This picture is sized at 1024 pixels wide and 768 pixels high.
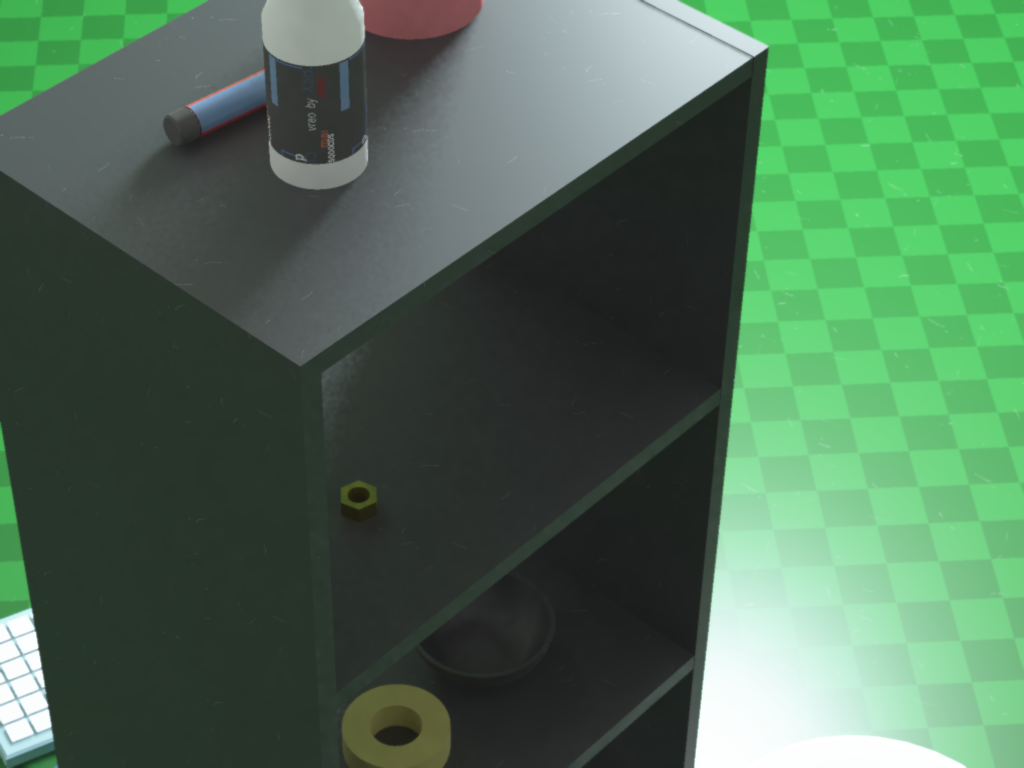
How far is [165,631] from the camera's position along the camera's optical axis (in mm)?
1338

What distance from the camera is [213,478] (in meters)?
1.213

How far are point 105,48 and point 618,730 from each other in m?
1.180

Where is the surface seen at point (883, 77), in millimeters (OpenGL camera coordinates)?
(366, 302, -2477)

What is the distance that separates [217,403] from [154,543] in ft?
0.489

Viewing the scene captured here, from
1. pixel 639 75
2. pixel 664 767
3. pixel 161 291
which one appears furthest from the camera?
pixel 664 767

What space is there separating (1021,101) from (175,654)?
136.4cm

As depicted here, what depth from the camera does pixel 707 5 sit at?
2.565 meters

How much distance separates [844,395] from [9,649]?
2.394 feet

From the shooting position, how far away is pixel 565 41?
1.291 m

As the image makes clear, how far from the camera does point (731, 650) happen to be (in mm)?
1920

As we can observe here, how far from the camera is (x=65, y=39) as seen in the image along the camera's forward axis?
2503 millimetres

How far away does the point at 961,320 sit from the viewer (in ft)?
7.247

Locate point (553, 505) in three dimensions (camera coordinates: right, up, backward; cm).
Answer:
(2.3, -6.6, -136.7)

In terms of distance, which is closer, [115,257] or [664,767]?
[115,257]

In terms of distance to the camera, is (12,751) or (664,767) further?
(12,751)

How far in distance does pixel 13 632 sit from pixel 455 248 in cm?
85.0

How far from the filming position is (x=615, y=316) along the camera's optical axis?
147.2 centimetres

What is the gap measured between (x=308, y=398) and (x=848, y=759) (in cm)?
82.2

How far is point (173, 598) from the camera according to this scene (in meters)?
1.311

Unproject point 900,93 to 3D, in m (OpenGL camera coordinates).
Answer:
(0.380, 0.284, -2.458)

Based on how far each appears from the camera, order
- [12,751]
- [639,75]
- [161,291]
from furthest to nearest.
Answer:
[12,751] > [639,75] > [161,291]

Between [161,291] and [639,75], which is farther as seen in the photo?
[639,75]
